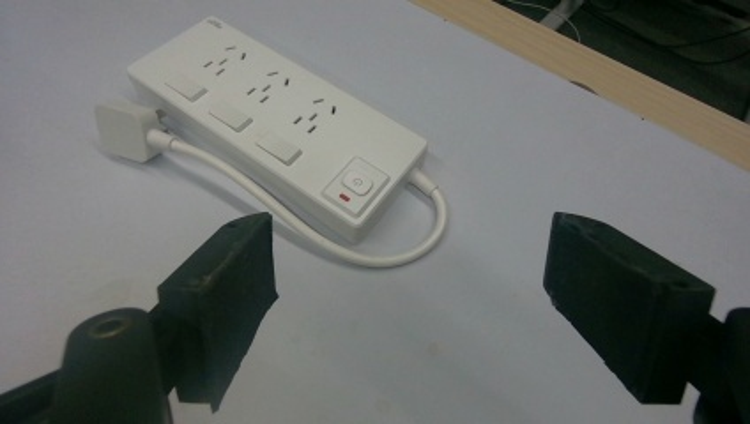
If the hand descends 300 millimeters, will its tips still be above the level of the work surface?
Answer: No.
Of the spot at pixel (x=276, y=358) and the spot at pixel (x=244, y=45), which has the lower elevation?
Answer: The spot at pixel (x=276, y=358).
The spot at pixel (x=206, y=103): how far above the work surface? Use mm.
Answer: 24 millimeters.
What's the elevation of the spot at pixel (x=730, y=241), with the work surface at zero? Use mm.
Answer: 0 millimeters.
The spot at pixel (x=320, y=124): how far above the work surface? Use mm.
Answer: 25 millimeters.
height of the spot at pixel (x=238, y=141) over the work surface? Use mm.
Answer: 25 millimeters.
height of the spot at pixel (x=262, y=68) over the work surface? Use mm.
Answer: 24 millimeters.
